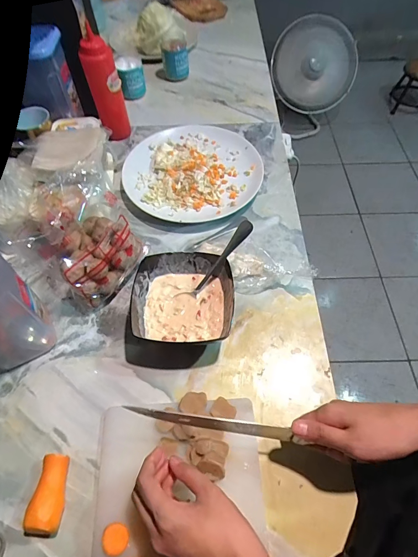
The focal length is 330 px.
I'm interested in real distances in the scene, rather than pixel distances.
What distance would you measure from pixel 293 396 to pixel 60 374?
32.5 cm

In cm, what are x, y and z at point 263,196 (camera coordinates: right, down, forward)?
(10.5, -15.8, 63.4)

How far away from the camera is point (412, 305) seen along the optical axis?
4.898ft

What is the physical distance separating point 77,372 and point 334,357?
1.175 meters

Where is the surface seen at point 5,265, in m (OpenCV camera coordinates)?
(-0.257, -0.016, 0.416)

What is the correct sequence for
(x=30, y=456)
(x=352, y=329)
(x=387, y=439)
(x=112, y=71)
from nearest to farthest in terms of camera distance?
(x=387, y=439) → (x=30, y=456) → (x=112, y=71) → (x=352, y=329)

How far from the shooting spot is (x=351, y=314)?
1.468 m

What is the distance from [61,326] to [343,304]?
1296 mm

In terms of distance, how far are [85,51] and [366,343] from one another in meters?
1.390

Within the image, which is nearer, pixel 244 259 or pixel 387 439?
pixel 387 439

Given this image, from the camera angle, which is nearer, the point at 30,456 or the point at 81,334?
the point at 30,456

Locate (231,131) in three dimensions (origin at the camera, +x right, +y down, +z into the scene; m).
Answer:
(0.049, -0.317, 0.708)

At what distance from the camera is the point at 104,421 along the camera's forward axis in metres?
0.430

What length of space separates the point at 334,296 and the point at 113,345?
1.319 m

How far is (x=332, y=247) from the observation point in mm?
1660

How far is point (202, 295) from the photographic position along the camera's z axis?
1.609 feet

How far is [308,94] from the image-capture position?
2.010m

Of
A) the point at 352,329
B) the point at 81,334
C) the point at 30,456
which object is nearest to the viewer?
the point at 30,456

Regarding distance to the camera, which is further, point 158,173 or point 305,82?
point 305,82

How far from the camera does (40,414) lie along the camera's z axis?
1.430ft

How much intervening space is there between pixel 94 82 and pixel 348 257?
1.403 m

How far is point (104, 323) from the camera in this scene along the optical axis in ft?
1.643

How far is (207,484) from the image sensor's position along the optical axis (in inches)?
12.66
